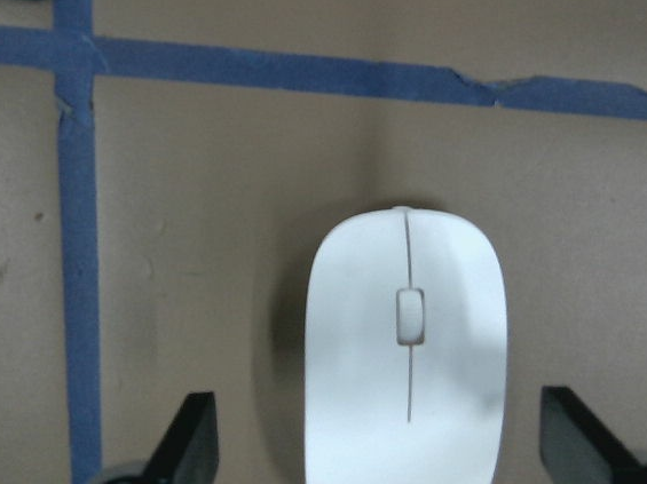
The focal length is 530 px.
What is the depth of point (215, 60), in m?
0.144
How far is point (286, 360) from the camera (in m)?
0.170
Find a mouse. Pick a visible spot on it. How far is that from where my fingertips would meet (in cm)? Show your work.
Where the fingertips would meet: pixel (374, 401), depth ≈ 16.0 cm
Mouse: pixel (405, 309), depth ≈ 14.4 cm
Ahead = object depth - fingertip depth = 14.4 - 16.0 = -1.6 cm
Right of the fingertips ≈ 0.7 cm
Down from the fingertips ≈ -3.1 cm
Total distance = √(ahead² + right² + down²) = √((-1.6)² + 0.7² + (-3.1)²) = 3.6 cm
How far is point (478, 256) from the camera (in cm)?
14.8
